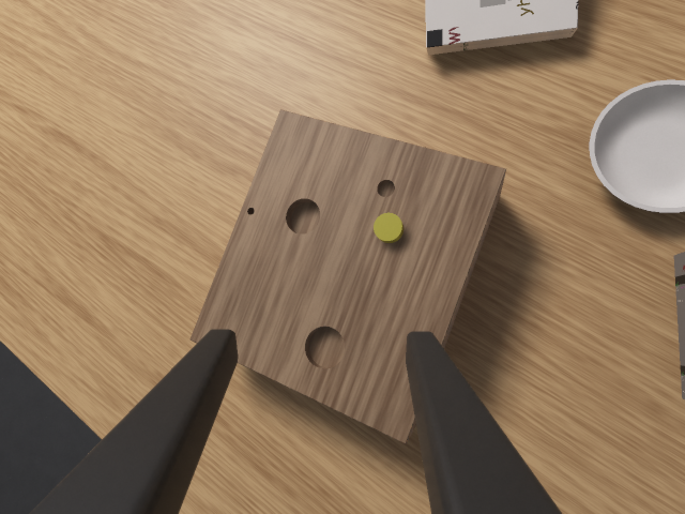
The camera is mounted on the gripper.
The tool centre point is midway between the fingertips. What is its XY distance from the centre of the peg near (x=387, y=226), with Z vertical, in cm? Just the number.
6.6
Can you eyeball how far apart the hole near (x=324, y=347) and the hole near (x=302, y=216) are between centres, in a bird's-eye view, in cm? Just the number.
8.5
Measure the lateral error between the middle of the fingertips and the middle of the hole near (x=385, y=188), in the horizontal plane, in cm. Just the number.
9.2
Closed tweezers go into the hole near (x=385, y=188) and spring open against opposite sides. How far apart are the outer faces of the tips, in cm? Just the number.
1.1
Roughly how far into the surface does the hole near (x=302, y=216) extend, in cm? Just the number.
0.9
